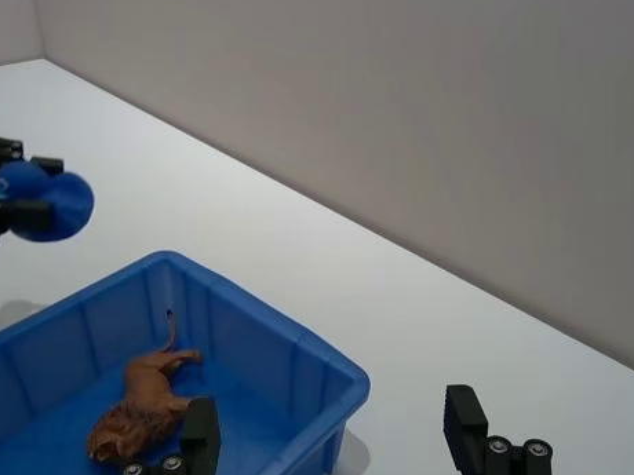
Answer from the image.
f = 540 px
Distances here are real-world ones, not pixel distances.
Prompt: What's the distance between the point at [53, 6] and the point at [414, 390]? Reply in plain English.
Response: Measured point to point, the point at [53, 6] and the point at [414, 390] are 31.5 inches apart.

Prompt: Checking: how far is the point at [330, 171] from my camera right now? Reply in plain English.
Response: The camera is separated from the point at [330, 171] by 22.7 inches.

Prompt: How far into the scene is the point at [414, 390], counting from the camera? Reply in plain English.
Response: The point at [414, 390] lies at roughly 15.3 inches from the camera.

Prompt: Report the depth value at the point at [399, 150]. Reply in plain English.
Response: The point at [399, 150] sits 20.0 inches from the camera.

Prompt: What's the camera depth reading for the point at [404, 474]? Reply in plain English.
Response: The distance from the camera to the point at [404, 474] is 13.0 inches.

